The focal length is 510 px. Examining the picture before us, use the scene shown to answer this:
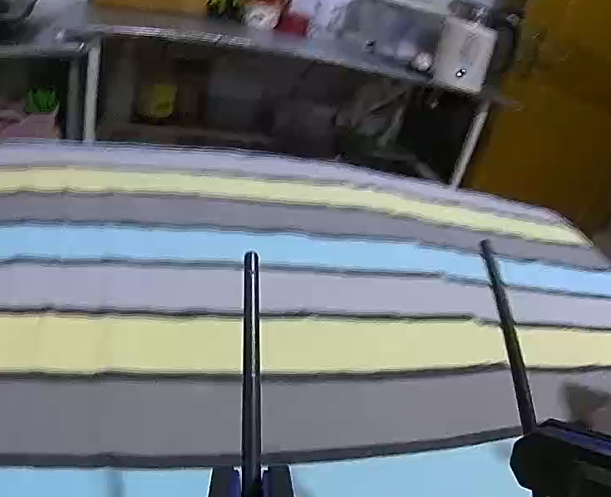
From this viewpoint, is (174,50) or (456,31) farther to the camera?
(174,50)

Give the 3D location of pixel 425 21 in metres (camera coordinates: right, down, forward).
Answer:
(0.350, -0.665, 1.348)

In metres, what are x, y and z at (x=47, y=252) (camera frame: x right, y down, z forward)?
(-0.173, -0.003, 0.316)

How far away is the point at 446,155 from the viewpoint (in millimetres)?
1514

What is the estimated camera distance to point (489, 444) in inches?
10.73

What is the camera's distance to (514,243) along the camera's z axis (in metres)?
0.53

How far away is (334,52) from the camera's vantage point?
122.7 cm

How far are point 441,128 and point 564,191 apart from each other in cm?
58.8

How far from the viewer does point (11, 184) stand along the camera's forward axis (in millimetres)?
383

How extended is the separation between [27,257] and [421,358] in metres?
0.27

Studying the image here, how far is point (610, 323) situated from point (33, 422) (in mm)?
507

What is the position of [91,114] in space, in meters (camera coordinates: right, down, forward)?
(-0.461, -0.316, 1.044)

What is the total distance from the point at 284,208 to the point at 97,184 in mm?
163

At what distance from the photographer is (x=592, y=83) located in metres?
1.50

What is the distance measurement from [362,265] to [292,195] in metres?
0.11

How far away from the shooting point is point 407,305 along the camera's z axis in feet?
1.21

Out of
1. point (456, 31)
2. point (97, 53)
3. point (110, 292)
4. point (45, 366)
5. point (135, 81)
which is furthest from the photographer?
point (135, 81)

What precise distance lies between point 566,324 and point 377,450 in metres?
0.27

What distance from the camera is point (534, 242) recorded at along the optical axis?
0.56 metres

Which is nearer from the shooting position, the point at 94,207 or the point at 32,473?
the point at 32,473

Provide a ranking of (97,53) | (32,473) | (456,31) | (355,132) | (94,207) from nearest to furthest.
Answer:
(32,473), (94,207), (97,53), (456,31), (355,132)

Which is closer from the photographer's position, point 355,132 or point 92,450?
point 92,450

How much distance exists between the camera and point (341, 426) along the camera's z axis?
10.12 inches
